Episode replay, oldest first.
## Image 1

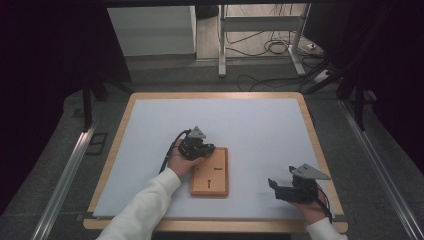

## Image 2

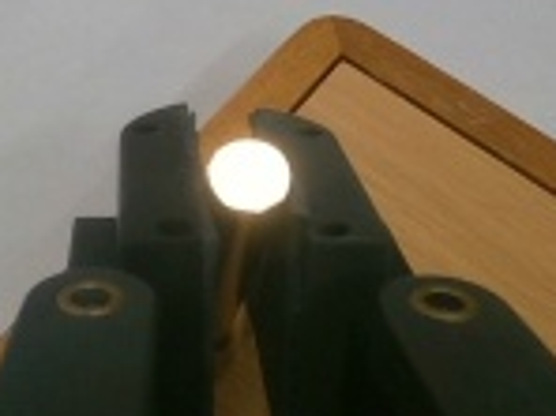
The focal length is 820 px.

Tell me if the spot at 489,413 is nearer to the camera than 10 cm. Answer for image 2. Yes
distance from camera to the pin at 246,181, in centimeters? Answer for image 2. 9.2
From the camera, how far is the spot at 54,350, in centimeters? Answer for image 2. 6.6
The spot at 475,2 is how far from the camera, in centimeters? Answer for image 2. 18.2
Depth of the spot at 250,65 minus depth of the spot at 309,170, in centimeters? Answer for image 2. 6.4
